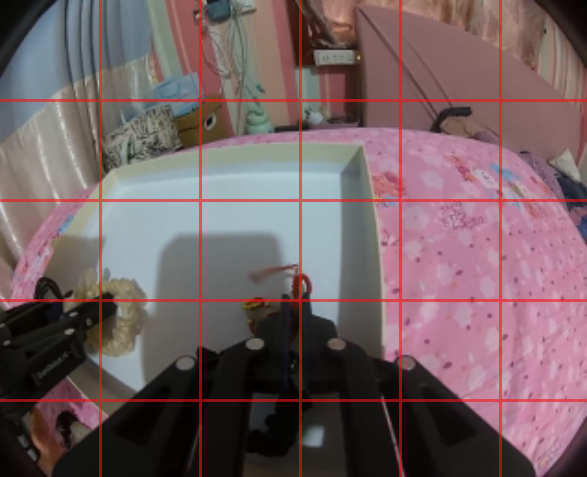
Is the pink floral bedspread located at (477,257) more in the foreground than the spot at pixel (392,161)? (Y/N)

Y.

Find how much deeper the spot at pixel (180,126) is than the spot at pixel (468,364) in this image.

The spot at pixel (180,126) is 47.9 centimeters farther back.

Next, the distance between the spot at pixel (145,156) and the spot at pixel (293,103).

My estimate is 59.8 centimeters.

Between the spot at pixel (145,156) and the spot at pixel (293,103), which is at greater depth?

The spot at pixel (293,103) is farther.

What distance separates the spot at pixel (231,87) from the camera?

Depth: 71.8 centimeters.

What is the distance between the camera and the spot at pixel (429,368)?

Somewhere near 9.7 centimeters.

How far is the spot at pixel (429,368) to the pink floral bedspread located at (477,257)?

I get 9.3 centimeters.

